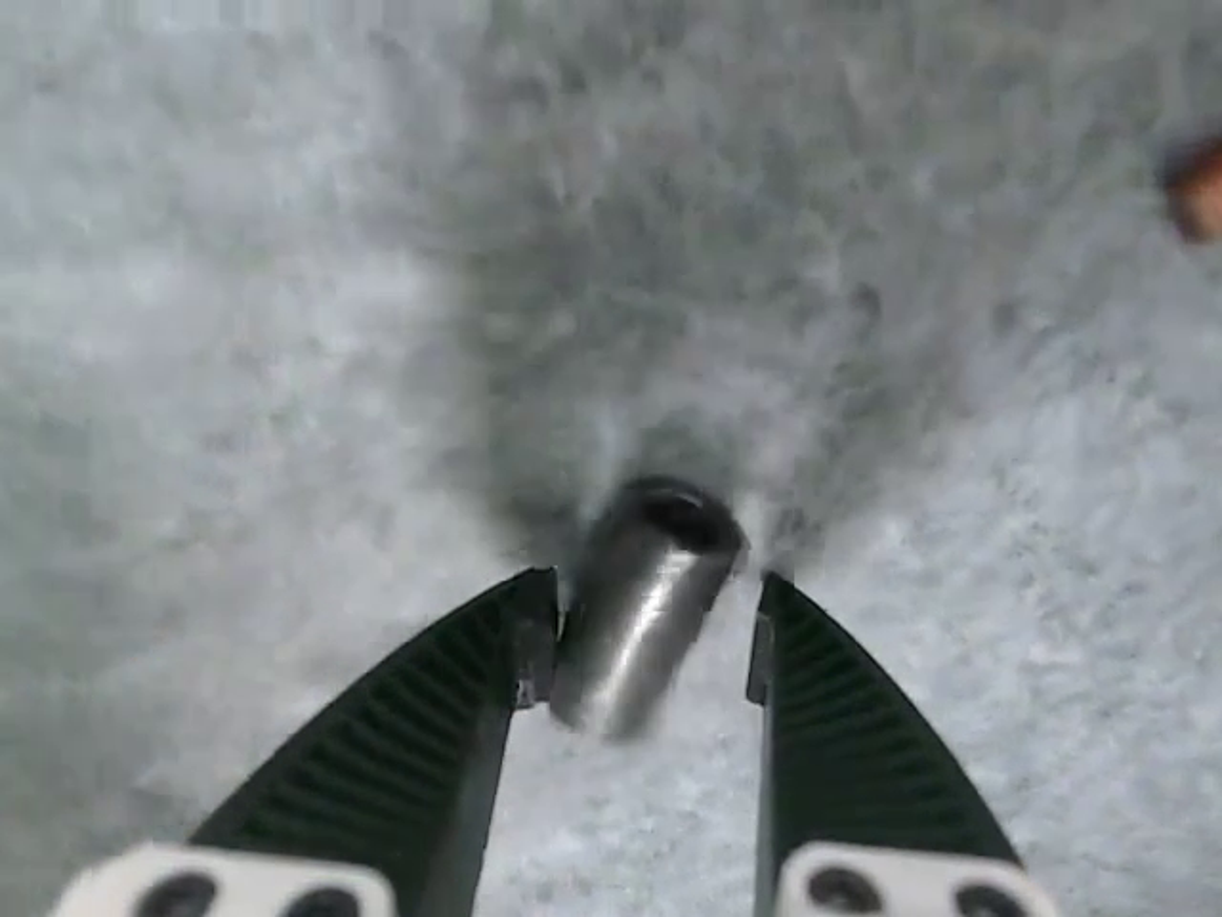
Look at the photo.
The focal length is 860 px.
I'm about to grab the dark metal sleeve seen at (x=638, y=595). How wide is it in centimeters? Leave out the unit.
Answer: 1.9
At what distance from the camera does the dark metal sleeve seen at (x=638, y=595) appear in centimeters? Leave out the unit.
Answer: 11.2
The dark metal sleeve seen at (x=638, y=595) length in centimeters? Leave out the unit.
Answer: 3.8
